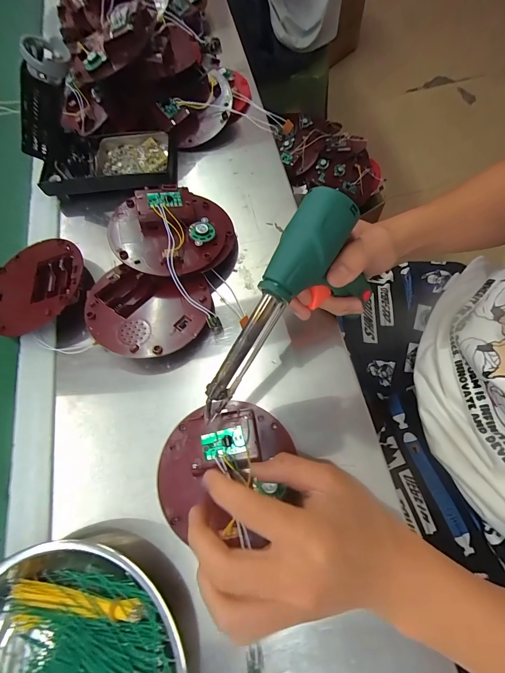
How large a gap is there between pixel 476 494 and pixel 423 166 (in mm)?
1964

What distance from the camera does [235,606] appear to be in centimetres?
17.3

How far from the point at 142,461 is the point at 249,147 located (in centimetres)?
40.8

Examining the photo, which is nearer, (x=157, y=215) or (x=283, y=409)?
(x=157, y=215)

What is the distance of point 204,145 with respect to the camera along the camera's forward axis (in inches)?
16.25

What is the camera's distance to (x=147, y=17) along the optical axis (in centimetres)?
37.1

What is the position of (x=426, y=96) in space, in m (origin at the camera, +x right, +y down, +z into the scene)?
(0.853, -1.176, 1.505)

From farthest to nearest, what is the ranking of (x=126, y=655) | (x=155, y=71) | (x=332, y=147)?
1. (x=332, y=147)
2. (x=155, y=71)
3. (x=126, y=655)

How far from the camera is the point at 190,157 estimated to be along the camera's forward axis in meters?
0.421

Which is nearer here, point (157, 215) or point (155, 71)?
point (157, 215)

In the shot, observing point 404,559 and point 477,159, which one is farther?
point 477,159

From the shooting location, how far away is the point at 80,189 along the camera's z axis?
1.287ft

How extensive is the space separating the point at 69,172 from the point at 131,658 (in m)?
0.511

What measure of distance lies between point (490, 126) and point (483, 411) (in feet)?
6.872

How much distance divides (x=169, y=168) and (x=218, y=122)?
0.310 feet

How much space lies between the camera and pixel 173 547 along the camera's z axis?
0.282 meters

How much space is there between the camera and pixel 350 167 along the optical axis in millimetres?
754

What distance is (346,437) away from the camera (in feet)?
1.886

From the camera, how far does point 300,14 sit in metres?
0.740

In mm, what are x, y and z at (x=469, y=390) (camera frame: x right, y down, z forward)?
(236, 59, 334)

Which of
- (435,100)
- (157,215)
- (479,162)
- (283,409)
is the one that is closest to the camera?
(157,215)

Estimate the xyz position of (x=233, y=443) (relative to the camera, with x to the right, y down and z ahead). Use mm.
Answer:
(-16, 91, 260)

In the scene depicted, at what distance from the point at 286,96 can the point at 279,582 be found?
3.859 feet
